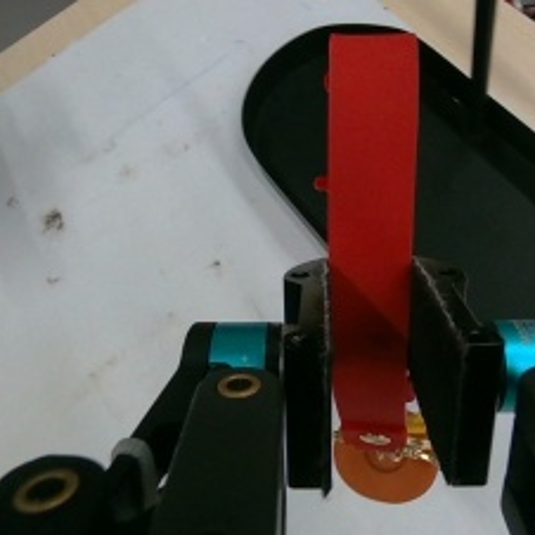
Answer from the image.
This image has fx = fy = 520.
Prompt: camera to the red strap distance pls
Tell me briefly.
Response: The camera depth at the red strap is 10.2 centimetres.

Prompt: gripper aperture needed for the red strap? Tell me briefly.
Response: The breadth of the red strap is about 1.7 centimetres.

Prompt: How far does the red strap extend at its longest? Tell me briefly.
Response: Along its longest axis, the red strap measures 8.7 centimetres.

